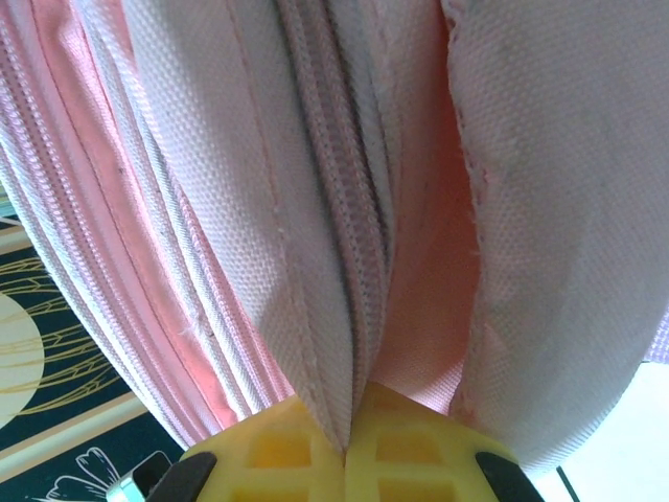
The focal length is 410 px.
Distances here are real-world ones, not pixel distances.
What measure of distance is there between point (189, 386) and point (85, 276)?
5.0cm

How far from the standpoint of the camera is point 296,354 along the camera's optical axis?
0.230 ft

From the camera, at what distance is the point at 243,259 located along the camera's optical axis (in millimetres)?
68

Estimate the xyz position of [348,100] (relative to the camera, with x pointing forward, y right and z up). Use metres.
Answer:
(0.066, 0.002, 0.025)

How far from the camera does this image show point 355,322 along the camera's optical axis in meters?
0.074

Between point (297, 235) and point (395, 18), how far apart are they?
0.120ft

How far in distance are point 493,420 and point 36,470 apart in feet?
2.607

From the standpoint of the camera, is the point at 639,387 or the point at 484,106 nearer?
the point at 484,106

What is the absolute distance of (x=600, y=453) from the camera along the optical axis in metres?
0.158

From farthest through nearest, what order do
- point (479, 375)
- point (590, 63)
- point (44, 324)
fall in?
point (44, 324) → point (479, 375) → point (590, 63)

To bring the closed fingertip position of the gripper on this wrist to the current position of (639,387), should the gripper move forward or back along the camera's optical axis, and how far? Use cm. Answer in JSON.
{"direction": "forward", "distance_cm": 4.4}

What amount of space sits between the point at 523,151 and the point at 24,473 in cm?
83.0

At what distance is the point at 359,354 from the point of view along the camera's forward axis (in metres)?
0.075

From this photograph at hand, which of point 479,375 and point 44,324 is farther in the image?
point 44,324

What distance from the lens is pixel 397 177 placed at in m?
0.072

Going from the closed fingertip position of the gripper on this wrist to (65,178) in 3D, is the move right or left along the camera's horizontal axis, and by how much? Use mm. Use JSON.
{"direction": "left", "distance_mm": 77}

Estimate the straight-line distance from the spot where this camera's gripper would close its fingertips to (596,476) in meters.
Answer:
0.136

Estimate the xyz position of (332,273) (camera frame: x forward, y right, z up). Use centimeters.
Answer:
(7.0, 0.0, -0.3)

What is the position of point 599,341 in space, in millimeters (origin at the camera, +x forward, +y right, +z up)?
(75, 49, -16)

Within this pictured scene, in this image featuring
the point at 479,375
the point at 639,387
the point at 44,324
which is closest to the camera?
the point at 479,375

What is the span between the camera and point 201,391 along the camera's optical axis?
0.469ft

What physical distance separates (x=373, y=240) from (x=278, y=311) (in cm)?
2.0

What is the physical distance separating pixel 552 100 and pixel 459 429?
0.175ft

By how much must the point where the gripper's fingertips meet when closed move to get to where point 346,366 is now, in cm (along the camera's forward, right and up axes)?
(-2.1, 0.0, 1.5)

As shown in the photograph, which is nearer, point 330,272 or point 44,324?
point 330,272

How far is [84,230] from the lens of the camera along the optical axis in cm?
12.0

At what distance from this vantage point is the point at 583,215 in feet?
0.212
